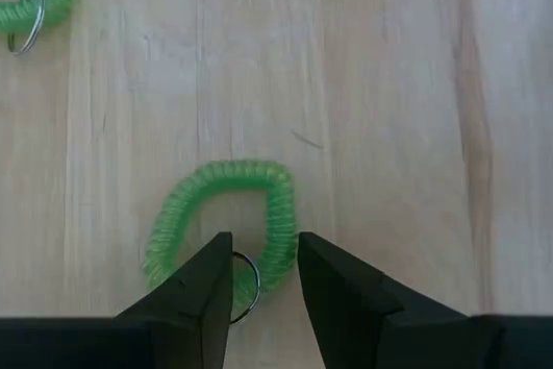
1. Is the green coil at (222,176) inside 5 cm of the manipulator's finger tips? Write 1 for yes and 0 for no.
1
